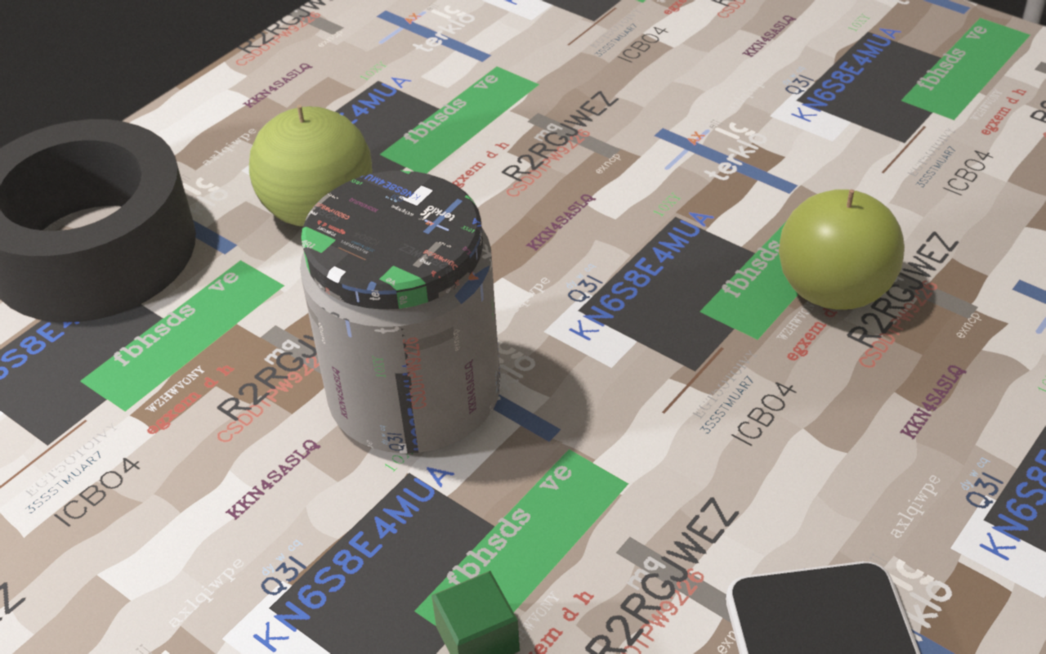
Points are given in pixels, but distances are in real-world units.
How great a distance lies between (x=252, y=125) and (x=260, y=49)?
0.083 meters

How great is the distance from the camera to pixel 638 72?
2.803ft

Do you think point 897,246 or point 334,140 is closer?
point 897,246

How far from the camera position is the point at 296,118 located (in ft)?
2.390

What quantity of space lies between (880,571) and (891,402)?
0.106m

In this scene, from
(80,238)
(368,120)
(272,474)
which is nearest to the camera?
(272,474)

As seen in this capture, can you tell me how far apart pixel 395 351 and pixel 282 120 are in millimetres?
204

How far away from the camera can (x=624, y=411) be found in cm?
65.6

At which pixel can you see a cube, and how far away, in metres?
(476,618), 0.546 metres

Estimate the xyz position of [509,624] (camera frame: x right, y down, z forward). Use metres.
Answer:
(-0.005, 0.121, 0.546)

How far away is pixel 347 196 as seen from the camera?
0.604 m

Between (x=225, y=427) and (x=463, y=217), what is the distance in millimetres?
168

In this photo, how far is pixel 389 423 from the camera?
0.620 metres

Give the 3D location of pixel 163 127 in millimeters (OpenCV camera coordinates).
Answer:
(-223, -123, 831)

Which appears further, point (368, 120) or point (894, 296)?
point (368, 120)

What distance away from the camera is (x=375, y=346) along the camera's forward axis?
1.914ft

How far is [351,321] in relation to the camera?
1.890 feet

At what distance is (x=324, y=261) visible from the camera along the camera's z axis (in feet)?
1.884

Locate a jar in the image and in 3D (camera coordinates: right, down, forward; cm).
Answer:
[402, 310], at (-5.2, -0.7, 57.4)
